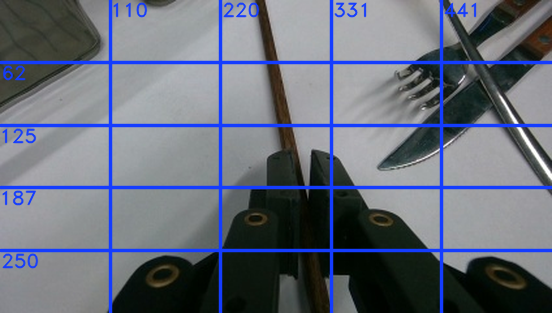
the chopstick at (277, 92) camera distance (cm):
13.3
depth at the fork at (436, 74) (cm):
14.1
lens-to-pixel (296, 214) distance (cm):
7.4
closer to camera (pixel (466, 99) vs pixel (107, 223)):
pixel (107, 223)
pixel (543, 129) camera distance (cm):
13.6
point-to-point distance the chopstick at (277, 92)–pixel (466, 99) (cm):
9.2
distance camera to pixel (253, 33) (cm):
14.9
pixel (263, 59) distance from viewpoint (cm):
14.2
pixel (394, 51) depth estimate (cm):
15.0
